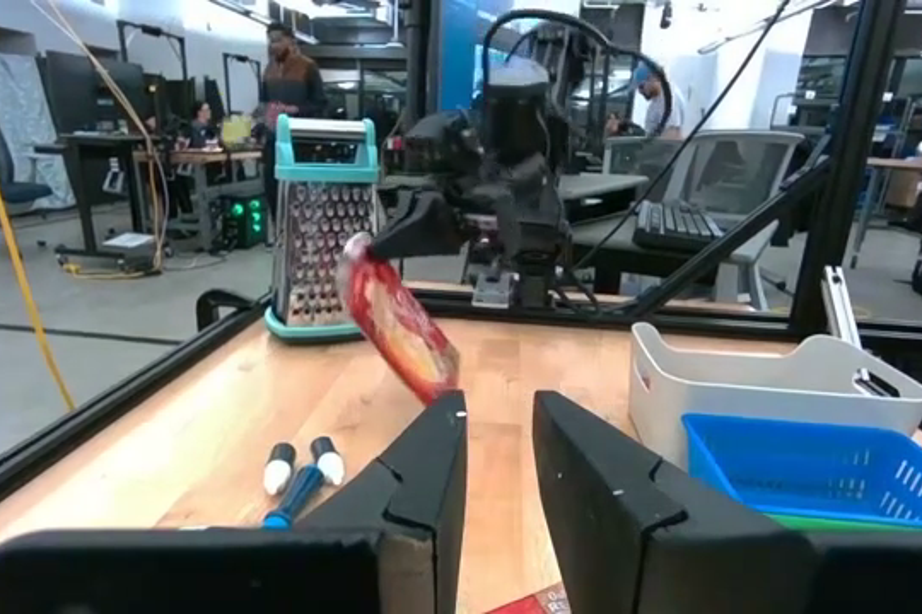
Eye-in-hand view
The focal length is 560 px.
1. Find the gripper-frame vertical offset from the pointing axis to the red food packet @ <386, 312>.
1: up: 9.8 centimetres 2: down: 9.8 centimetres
2
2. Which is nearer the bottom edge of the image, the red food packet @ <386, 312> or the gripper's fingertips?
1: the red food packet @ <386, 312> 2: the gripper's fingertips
2
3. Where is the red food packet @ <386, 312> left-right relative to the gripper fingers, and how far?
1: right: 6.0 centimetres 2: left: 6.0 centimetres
2
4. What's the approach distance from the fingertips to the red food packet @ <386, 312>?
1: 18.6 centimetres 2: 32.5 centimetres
2
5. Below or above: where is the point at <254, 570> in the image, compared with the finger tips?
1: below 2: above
1
